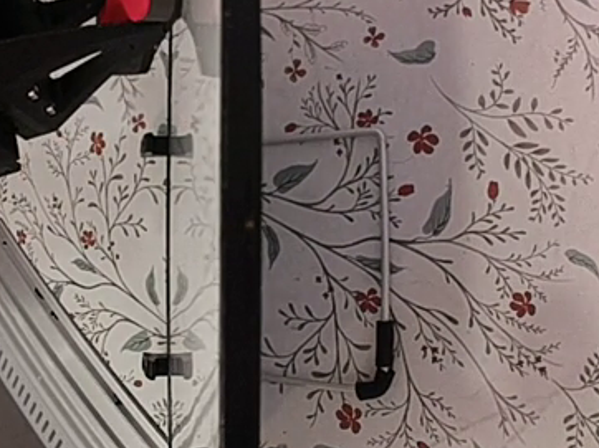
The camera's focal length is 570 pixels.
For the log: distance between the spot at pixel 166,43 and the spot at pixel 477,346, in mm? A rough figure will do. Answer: It comes to 290 mm.
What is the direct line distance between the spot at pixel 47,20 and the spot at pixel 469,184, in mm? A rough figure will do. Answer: The distance is about 234 mm.
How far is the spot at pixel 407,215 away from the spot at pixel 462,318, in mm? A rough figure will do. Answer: About 64 mm apart.
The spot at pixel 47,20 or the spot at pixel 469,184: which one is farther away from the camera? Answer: I think the spot at pixel 469,184.
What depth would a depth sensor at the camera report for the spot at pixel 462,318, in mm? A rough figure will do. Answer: About 299 mm from the camera.
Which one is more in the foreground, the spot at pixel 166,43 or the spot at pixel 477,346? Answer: The spot at pixel 477,346, it seems.
